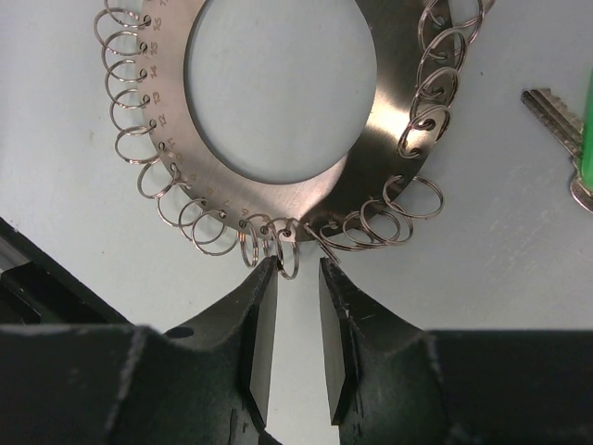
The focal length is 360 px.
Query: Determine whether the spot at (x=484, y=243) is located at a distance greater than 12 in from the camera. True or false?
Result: false
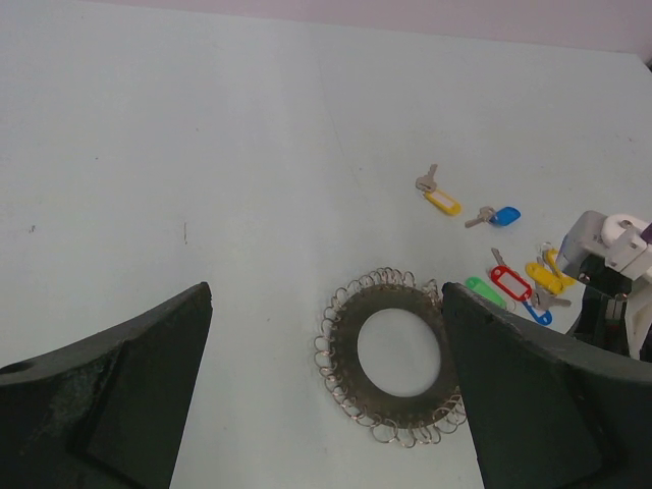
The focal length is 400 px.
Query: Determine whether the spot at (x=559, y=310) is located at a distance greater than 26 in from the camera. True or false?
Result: false
